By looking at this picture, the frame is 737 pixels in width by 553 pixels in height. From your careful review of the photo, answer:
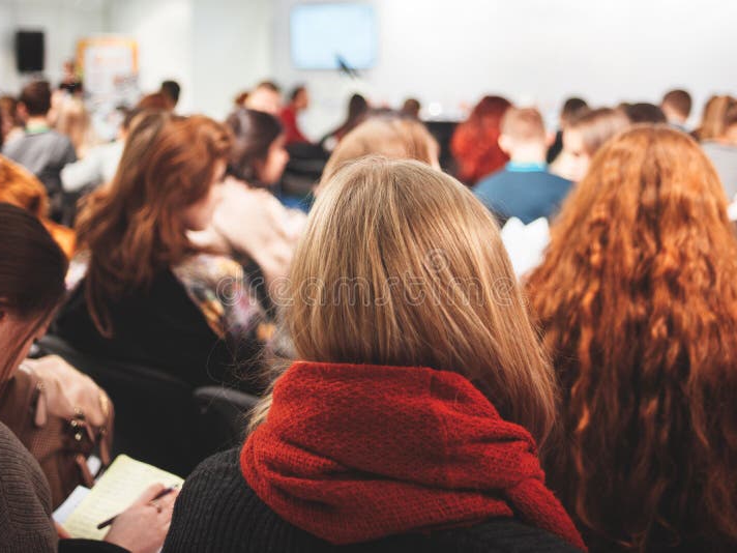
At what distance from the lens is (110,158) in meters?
4.72

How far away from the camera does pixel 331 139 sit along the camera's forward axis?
288 inches

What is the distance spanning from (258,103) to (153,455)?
4.36 meters

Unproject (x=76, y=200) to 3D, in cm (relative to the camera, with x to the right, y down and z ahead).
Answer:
(-187, -49, 486)

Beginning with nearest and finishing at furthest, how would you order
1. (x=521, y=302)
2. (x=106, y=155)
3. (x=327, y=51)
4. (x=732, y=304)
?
(x=521, y=302) < (x=732, y=304) < (x=106, y=155) < (x=327, y=51)

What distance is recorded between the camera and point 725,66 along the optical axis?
847 cm

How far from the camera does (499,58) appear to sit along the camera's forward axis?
9991 mm

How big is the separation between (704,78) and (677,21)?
725 millimetres

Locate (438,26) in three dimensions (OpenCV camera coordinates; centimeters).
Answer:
(96, -343, 1039)

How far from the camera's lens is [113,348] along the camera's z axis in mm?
2278

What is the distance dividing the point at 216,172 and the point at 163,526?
54.7 inches

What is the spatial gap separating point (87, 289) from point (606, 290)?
1.51m

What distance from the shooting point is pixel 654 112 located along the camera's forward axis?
13.8ft

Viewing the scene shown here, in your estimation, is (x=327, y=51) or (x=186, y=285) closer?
(x=186, y=285)

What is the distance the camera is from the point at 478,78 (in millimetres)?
10179

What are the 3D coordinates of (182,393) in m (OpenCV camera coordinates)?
(-0.51, 0.32, 2.07)

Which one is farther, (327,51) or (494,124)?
(327,51)

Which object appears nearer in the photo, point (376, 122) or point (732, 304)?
point (732, 304)

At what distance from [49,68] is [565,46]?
7377mm

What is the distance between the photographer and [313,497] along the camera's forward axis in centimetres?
83

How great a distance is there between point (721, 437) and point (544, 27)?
8.82 m

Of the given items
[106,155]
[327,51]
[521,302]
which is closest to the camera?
[521,302]

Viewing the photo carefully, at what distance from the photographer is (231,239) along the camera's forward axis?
3.32 meters
